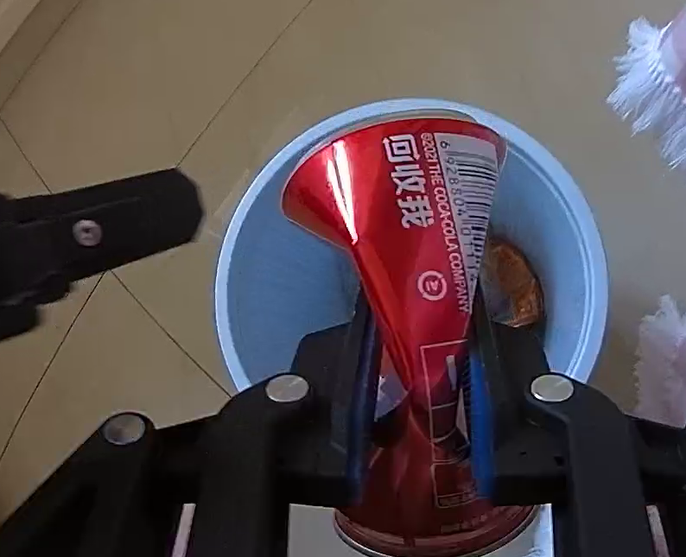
<question>For my depth test, please say which of the blue bin at (251, 260) and the point at (197, 480) is the farther object.</question>
<answer>The more distant is the blue bin at (251, 260).</answer>
<question>Which object, the point at (311, 24) or the point at (363, 233), has more distance to the camera?</question>
<answer>The point at (311, 24) is further away.</answer>
<question>If you stretched a string from the point at (587, 27) straight to the blue bin at (251, 260), how long would it be (cm)?</question>
<answer>Close to 50.5 centimeters.</answer>
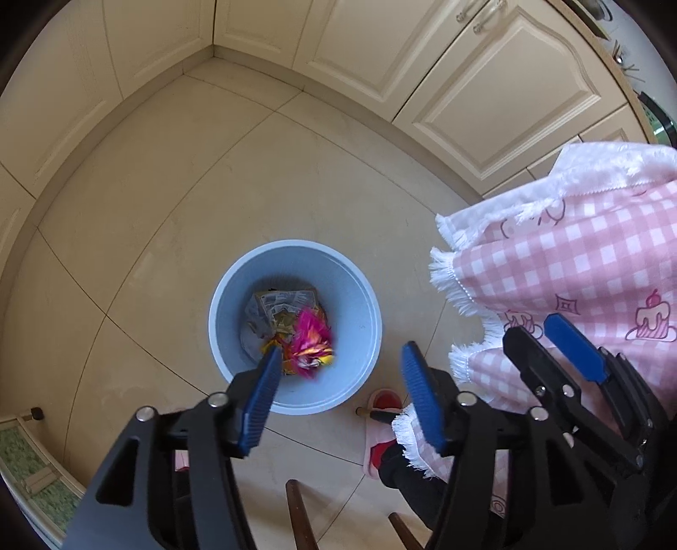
<question>For my depth test, please say which of the floor at (191, 191) and the point at (454, 439) is the farther object.</question>
<answer>The more distant is the floor at (191, 191).</answer>
<question>Which object, the point at (221, 355) or the pale blue bin at (364, 296), has more distance to the camera?</question>
<answer>The pale blue bin at (364, 296) is further away.</answer>
<question>If you stretched a string from the pale blue bin at (364, 296) straight to the floor at (191, 191), how long would it be (cm)?</question>
<answer>Close to 53.7 centimeters.</answer>
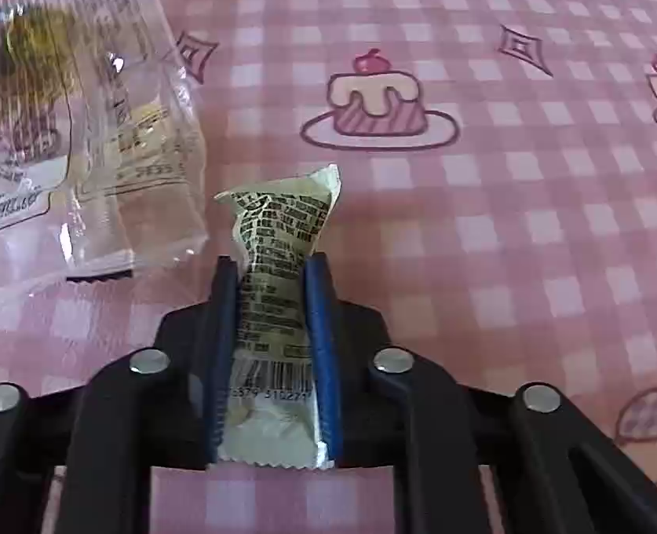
<question>For my depth test, please say which of the pale green snack wrapper at (280, 261) and the point at (459, 414) is the farther object.</question>
<answer>The more distant is the pale green snack wrapper at (280, 261).</answer>
<question>If you stretched a string from the pale green snack wrapper at (280, 261) straight to the point at (144, 200), how long would it be (cm)?</question>
<answer>Close to 4.5 centimeters.</answer>
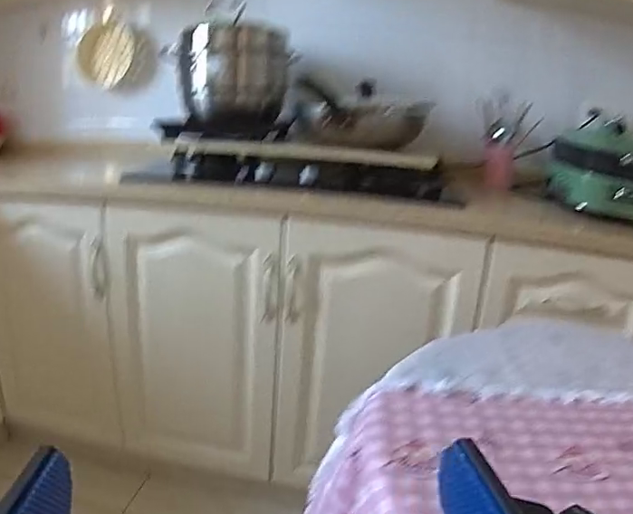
<question>For my depth test, please say which of the pink utensil cup at (500, 163) and the pink checked tablecloth at (548, 451) is the farther object.</question>
<answer>The more distant is the pink utensil cup.</answer>
<question>If you stretched a string from the pink utensil cup at (500, 163) straight to the pink checked tablecloth at (548, 451), how long would it be (cm)?</question>
<answer>Close to 104.3 centimeters.</answer>
